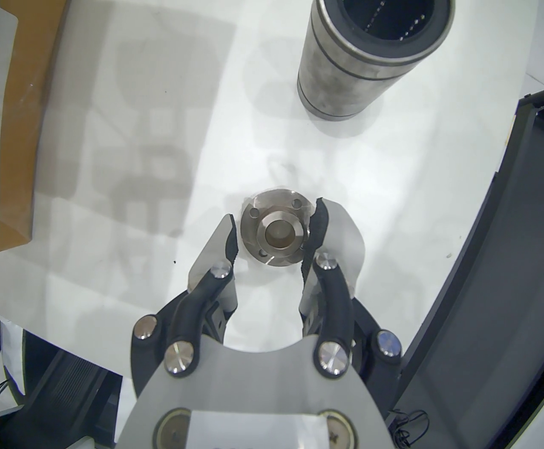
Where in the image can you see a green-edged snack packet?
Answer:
not found
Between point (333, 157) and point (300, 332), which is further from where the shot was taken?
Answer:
point (300, 332)
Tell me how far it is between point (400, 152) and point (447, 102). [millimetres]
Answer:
46 mm
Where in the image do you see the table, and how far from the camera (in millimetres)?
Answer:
(383, 178), 139 mm
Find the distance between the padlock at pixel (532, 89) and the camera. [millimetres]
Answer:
not in view
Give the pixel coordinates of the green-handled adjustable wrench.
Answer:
no green-handled adjustable wrench in this image
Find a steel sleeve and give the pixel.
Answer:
(361, 63)
